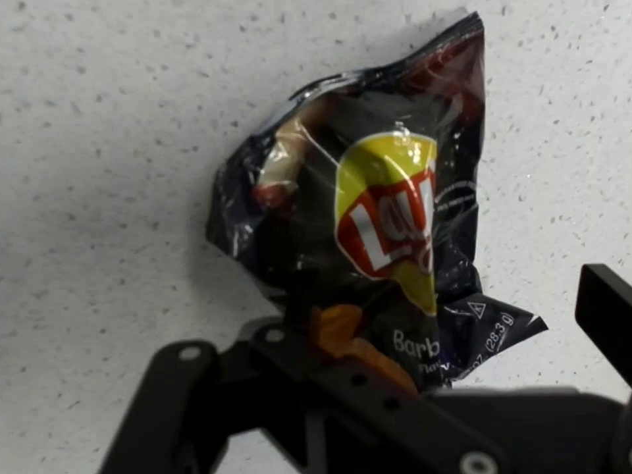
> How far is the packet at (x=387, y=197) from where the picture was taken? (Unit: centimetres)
14.9cm
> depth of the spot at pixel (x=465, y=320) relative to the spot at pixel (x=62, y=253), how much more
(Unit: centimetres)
3.3cm
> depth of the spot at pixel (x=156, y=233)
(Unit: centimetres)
19.8cm
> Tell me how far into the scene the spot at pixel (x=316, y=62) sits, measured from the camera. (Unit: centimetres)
18.2cm
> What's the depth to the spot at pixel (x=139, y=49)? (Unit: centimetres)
17.0cm
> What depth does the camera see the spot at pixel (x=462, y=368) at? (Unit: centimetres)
23.2cm
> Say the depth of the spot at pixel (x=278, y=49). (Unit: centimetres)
17.8cm
